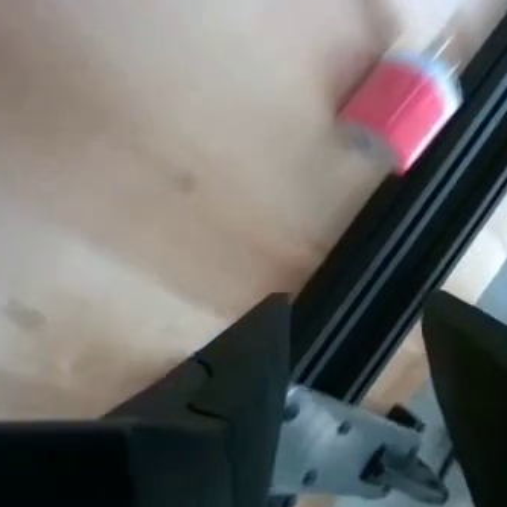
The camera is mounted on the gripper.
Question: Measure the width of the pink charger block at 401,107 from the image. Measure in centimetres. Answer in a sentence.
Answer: The breadth of the pink charger block at 401,107 is about 3.9cm.

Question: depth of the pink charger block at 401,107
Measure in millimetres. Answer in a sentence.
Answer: Along the camera's viewing axis, the pink charger block at 401,107 is 175mm out.

